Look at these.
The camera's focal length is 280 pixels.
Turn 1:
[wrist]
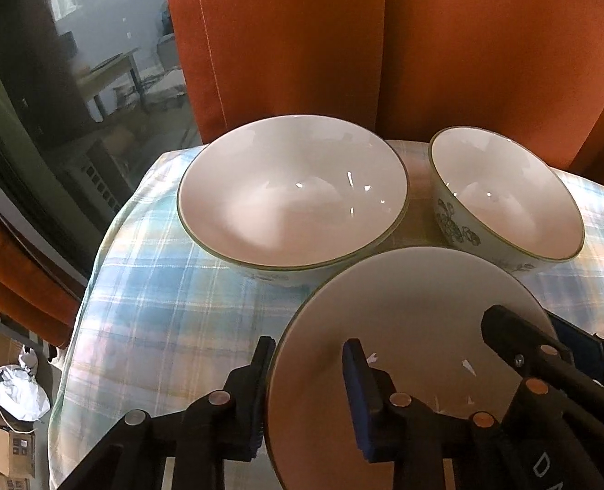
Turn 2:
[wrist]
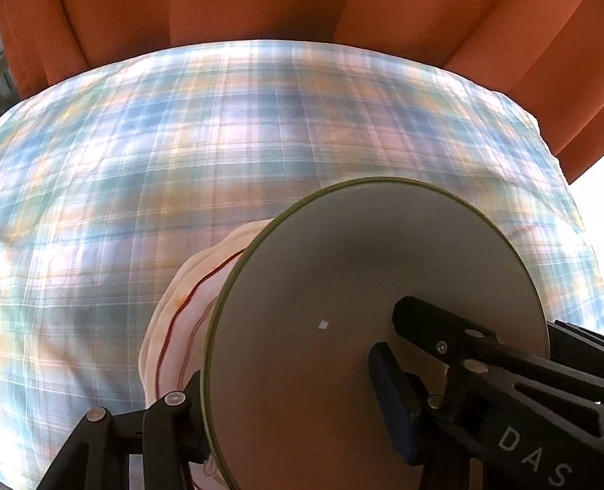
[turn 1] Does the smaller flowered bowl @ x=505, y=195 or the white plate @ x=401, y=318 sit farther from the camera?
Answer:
Measured from the camera, the farther of the smaller flowered bowl @ x=505, y=195 and the white plate @ x=401, y=318 is the smaller flowered bowl.
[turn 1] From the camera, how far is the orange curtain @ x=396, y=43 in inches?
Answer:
The orange curtain @ x=396, y=43 has a depth from the camera of 7.5 inches.
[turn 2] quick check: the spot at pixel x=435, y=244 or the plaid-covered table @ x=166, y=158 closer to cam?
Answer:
Of the spot at pixel x=435, y=244 and the plaid-covered table @ x=166, y=158, the camera is closer to the spot at pixel x=435, y=244.
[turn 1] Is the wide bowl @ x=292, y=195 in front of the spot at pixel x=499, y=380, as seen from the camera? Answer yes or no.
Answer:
No.
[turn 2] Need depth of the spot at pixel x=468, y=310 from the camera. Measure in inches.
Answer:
The image puts the spot at pixel x=468, y=310 at a depth of 4.2 inches.
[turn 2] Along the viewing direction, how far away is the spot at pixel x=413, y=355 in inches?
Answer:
The z-distance from the camera to the spot at pixel x=413, y=355 is 4.4 inches.
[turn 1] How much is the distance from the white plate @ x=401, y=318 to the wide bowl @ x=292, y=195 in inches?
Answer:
The estimated distance from the wide bowl @ x=292, y=195 to the white plate @ x=401, y=318 is 4.6 inches.
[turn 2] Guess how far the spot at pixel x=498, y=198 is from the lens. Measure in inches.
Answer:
From where the picture was taken, the spot at pixel x=498, y=198 is about 9.7 inches away.
